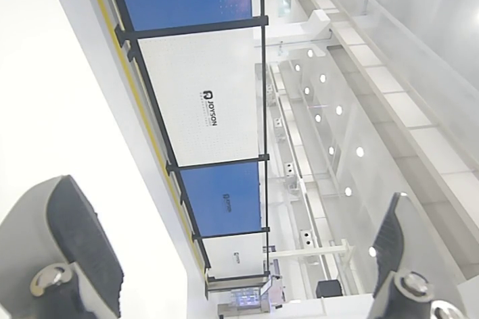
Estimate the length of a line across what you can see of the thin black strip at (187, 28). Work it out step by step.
Actual size ~ 101.2 cm
Edges: (120, 37), (268, 19)
Size in pixels = sqrt((268 - 120)**2 + (37 - 19)**2) = 149 px
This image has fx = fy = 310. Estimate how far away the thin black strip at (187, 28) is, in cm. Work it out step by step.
Distance from the camera = focal length * actual size / size in pixels = 310 * 101.2 / 149 = 210.6 cm
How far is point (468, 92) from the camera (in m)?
3.123
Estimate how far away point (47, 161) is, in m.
0.337
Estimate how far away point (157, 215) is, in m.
0.714
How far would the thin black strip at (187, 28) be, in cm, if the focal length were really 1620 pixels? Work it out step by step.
Distance from the camera = focal length * actual size / size in pixels = 1620 * 101.2 / 149 = 1100.3 cm
